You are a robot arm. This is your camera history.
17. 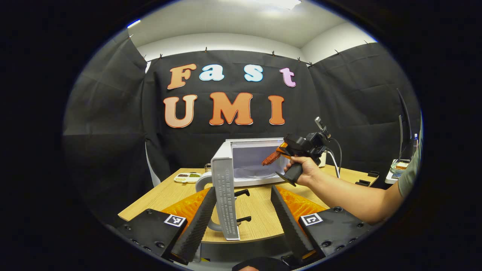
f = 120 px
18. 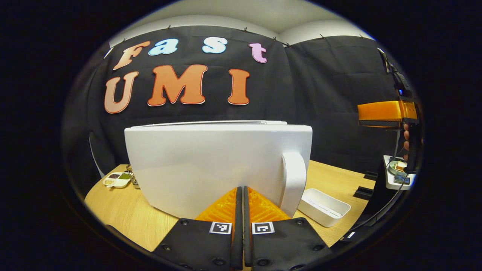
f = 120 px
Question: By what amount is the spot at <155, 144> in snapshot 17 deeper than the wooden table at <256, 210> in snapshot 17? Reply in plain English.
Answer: The depth of the spot at <155, 144> in snapshot 17 minus the depth of the wooden table at <256, 210> in snapshot 17 comes out to 55.9 centimeters.

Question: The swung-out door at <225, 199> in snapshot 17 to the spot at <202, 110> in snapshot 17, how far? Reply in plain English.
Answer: The spot at <202, 110> in snapshot 17 lies at a distance from the swung-out door at <225, 199> in snapshot 17 of about 90.1 centimeters.

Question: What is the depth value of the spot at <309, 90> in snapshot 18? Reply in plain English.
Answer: The spot at <309, 90> in snapshot 18 sits 90.2 centimeters from the camera.

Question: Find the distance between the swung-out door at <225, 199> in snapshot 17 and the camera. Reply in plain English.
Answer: The swung-out door at <225, 199> in snapshot 17 has a depth from the camera of 16.2 centimeters.

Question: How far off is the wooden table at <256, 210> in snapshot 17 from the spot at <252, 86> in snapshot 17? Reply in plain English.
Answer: Measured in 3D, the distance from the spot at <252, 86> in snapshot 17 to the wooden table at <256, 210> in snapshot 17 is 107.9 centimeters.

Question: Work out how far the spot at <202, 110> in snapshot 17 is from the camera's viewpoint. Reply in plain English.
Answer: The camera sees the spot at <202, 110> in snapshot 17 at a depth of 93.6 centimeters.

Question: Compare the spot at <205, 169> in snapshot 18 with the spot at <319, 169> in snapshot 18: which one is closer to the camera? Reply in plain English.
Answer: In the depth comparison of the spot at <205, 169> in snapshot 18 and the spot at <319, 169> in snapshot 18, the closer one is the spot at <205, 169> in snapshot 18.

